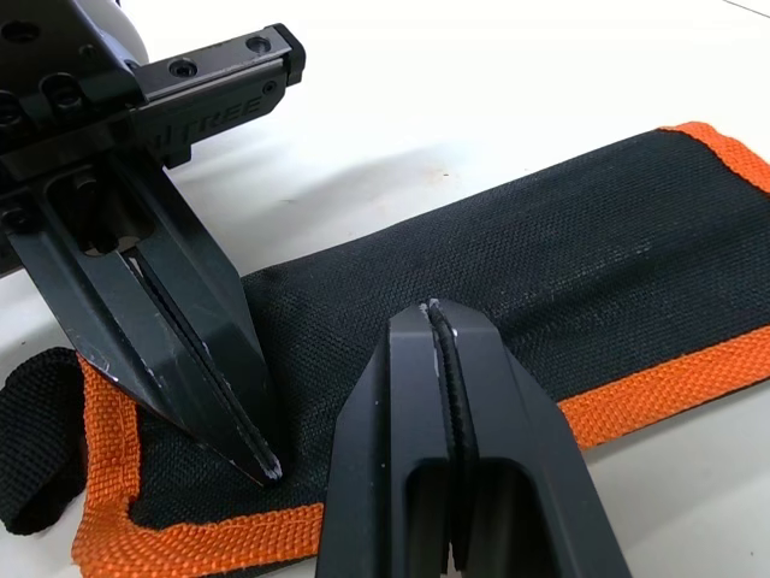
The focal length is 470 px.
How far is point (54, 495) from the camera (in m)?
0.10
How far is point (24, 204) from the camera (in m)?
0.09
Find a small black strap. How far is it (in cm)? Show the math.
Location: (36, 444)
Endpoints: (43, 352), (43, 529)
Apparent span = 529 - 352 = 177 px
Actual span ~ 4.0 cm
Distance from the camera = focal length * actual span / apparent span = 470 * 4.0 / 177 = 10.6 cm
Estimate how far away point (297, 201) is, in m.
0.16
